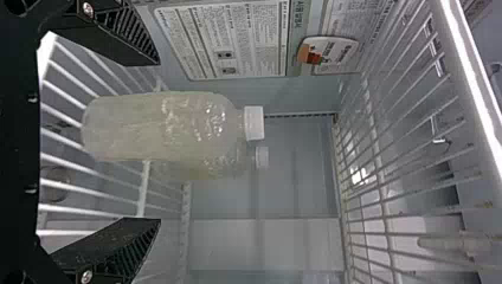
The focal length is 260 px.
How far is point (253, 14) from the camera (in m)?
0.27
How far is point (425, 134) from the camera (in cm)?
44.9
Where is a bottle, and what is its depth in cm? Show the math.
Pixel: (173, 127)
Endpoints: (83, 126), (263, 126)
Size in the image = 263 − 83 = 180 px
True size ≈ 15.7 cm
Depth = focal length × true size / size in the image = 260 × 15.7 / 180 = 22.7 cm
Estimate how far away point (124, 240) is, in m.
0.14
